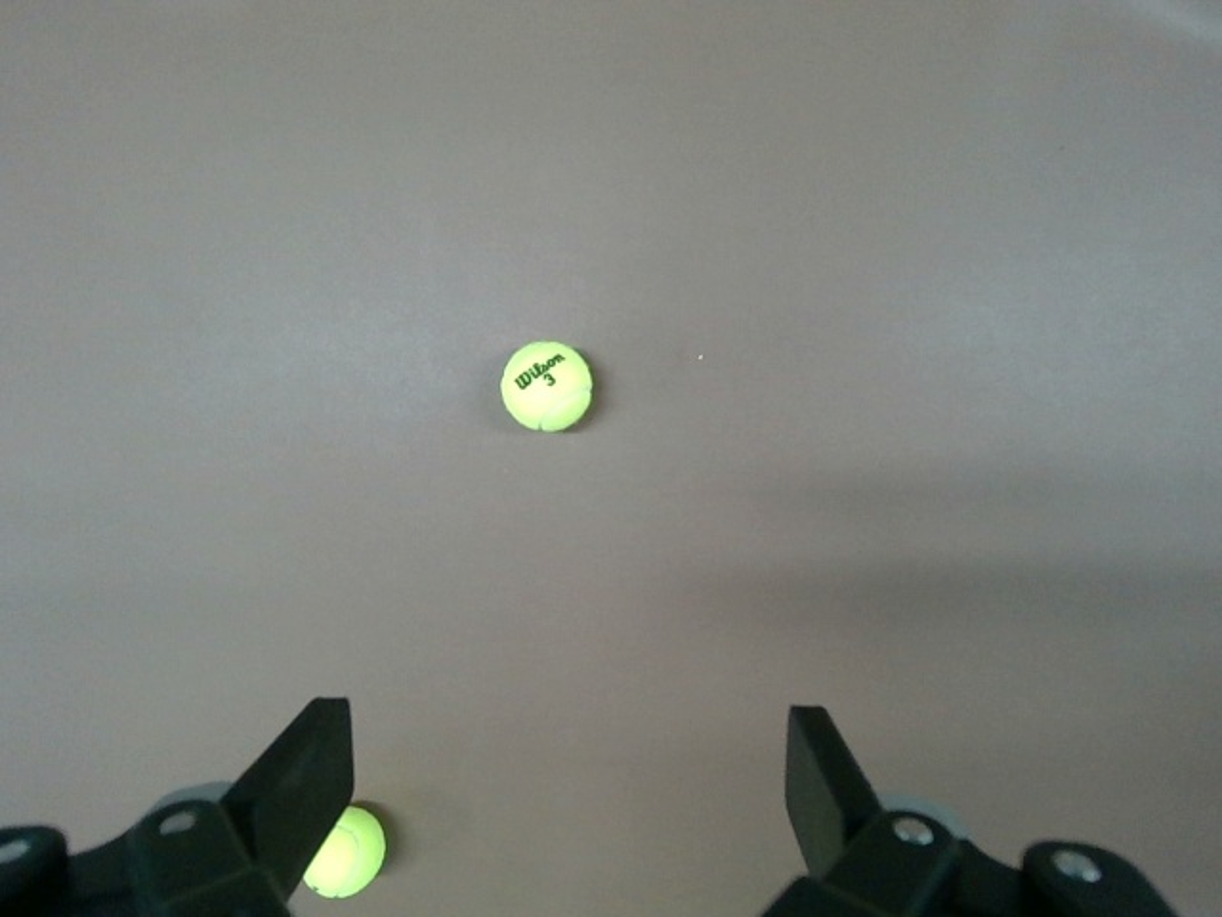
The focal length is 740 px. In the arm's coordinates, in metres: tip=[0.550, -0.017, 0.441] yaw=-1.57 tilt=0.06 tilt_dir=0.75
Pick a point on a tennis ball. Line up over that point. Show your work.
Tennis ball: pixel (545, 383)
Spot straight below the gripper: (628, 519)
Offset right in the picture ≈ -0.056 m
Offset up in the picture ≈ 0.109 m
Picture right, in the arm's axes = (cos(yaw), sin(yaw)) = (cos(-1.57), sin(-1.57)) = (0.001, -1.000)
Picture up, in the arm's axes = (-sin(yaw), cos(yaw)) = (1.000, 0.001)
Move = offset right × picture right + offset up × picture up = -0.056 × (0.001, -1.000) + 0.109 × (1.000, 0.001) = (0.109, 0.056) m
Goal = tip + move = (0.550, -0.017) + (0.109, 0.056) = (0.659, 0.039) m
Distance to move = √(0.109² + 0.056²) = 0.123 m
Lined up to begin with (within 0.02 m)? 0.123 ≥ 0.02, so no
